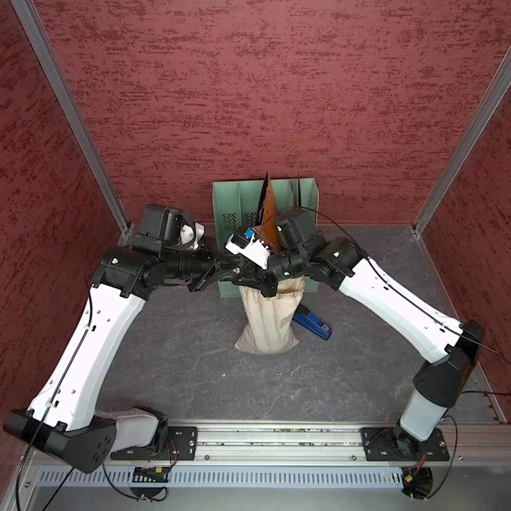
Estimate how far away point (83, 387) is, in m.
0.39
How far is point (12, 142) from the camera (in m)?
0.70
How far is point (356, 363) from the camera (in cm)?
88.8
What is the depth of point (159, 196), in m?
1.17
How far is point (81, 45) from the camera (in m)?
0.79
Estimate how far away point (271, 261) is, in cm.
62.0
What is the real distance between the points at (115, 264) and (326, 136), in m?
0.78
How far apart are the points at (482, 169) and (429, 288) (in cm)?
40.6
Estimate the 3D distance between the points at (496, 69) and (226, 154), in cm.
78.7
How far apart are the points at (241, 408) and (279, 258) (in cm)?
45.2
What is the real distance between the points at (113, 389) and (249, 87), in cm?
90.9
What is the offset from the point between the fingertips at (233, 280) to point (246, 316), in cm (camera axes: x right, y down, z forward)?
2.7, 9.1, 5.2
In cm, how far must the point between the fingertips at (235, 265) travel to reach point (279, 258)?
10.9
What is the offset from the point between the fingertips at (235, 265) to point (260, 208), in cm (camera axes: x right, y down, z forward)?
5.7, -15.1, 18.9
